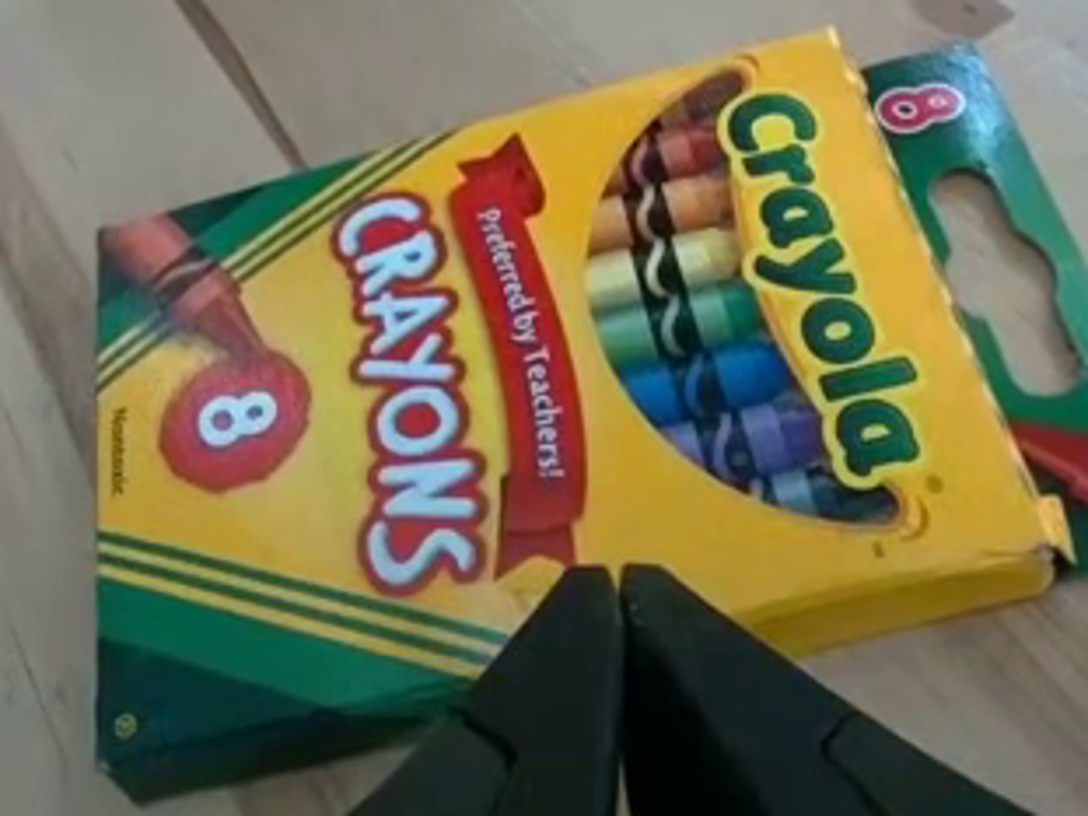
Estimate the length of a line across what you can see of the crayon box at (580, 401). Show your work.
True size ≈ 9.4 cm
Edges: (100, 528), (949, 305)
Size in pixels = √((949 - 100)² + (528 - 305)²) = 878 px
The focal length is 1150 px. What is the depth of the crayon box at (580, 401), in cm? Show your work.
Depth = focal length · true size / size in pixels = 1150 · 9.4 / 878 = 12.3 cm
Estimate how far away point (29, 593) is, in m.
0.136
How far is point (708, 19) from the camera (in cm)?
15.5
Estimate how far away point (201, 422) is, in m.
0.129
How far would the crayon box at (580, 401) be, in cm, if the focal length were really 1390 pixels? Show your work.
Depth = focal length · true size / size in pixels = 1390 · 9.4 / 878 = 14.9 cm
